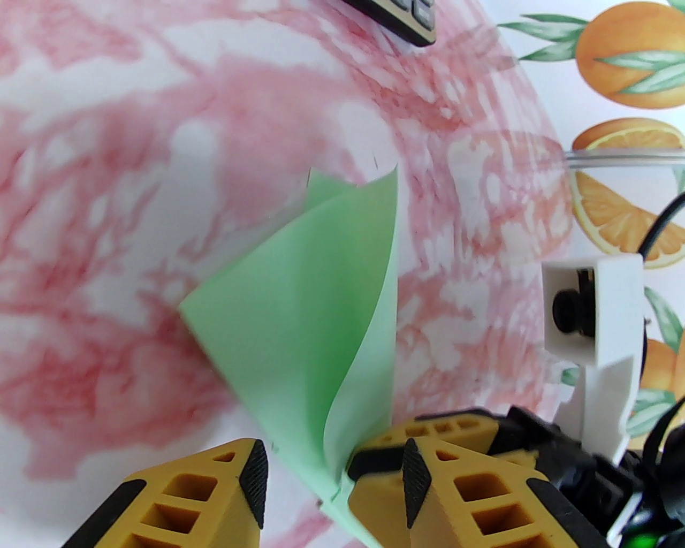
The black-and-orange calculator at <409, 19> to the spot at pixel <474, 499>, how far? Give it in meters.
0.195 meters
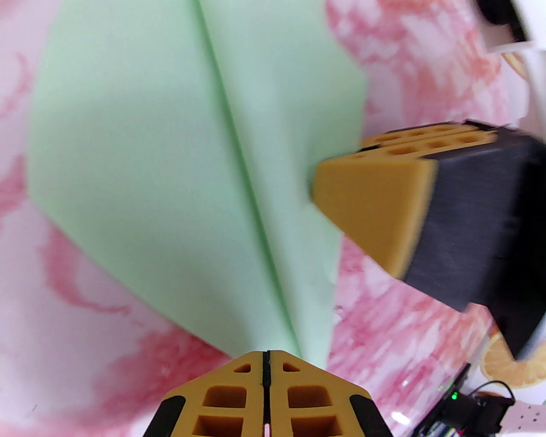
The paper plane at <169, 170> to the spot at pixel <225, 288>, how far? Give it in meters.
0.041 meters
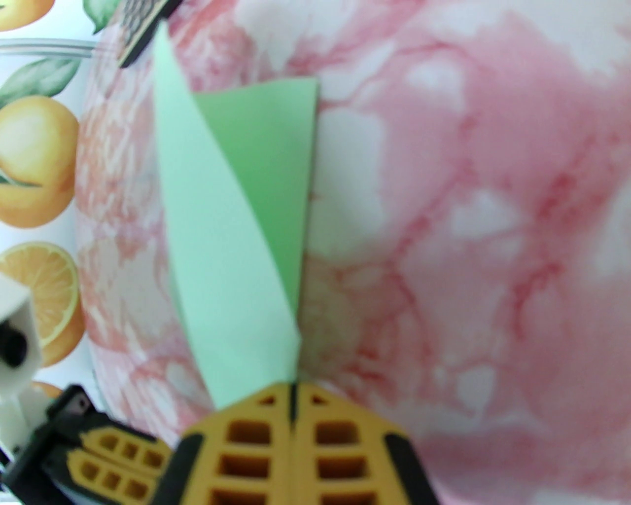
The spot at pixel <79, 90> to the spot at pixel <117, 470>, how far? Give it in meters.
0.710 meters
